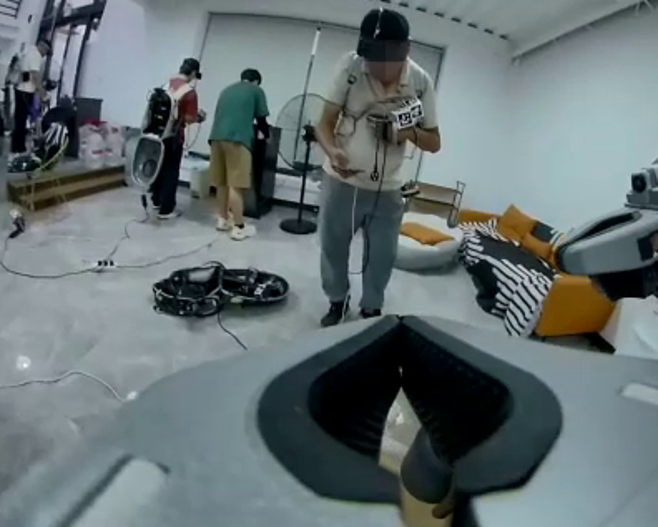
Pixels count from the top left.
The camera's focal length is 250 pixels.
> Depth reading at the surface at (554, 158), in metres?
1.69
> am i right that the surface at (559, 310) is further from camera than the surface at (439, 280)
nope
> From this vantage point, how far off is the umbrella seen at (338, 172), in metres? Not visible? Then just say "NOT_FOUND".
NOT_FOUND
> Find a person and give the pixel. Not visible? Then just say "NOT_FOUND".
(376, 172)
